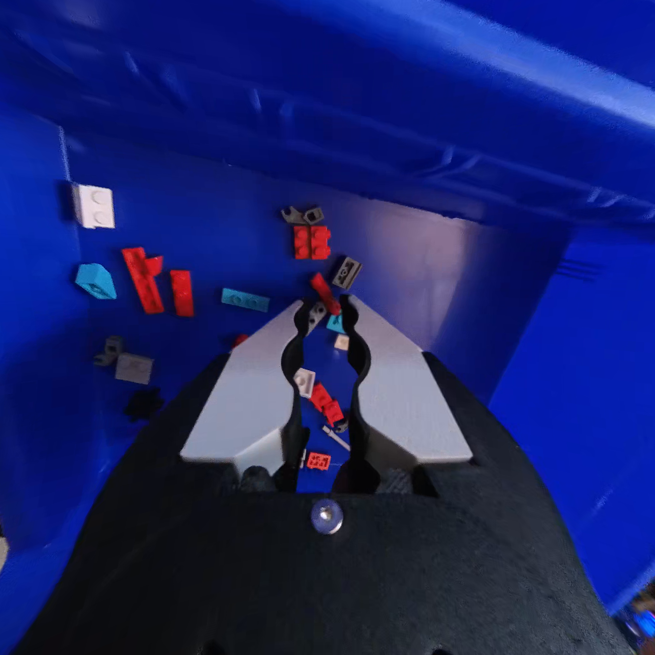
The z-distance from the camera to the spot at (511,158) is 0.066 meters.
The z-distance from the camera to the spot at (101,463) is 0.168 meters.
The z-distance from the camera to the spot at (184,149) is 0.112 meters.
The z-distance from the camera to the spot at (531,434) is 0.176 meters.
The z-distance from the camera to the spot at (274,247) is 0.140 meters.
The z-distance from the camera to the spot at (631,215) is 0.091 meters.
